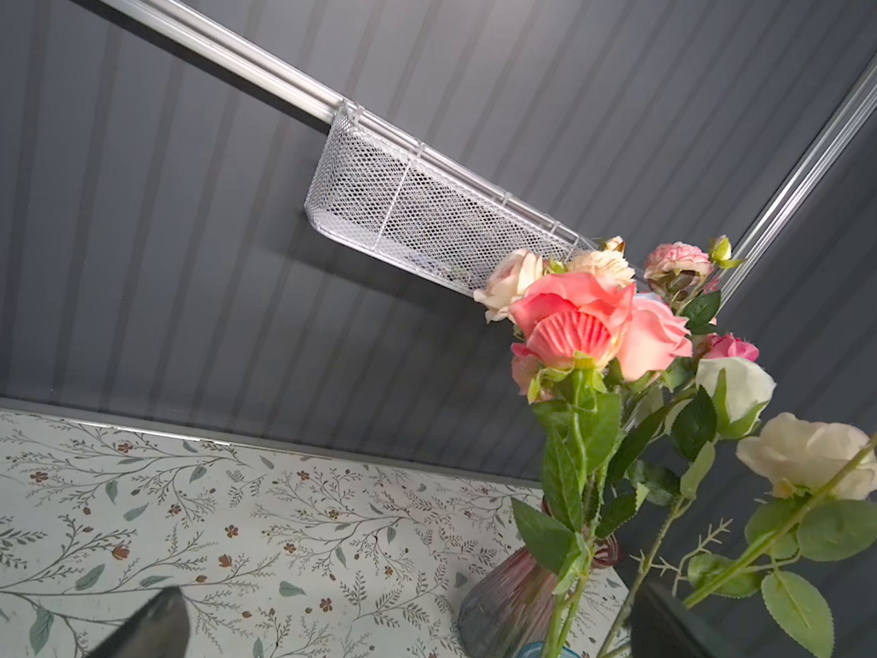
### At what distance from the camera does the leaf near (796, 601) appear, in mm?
About 316 mm.

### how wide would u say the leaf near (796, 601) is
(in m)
About 0.034 m.

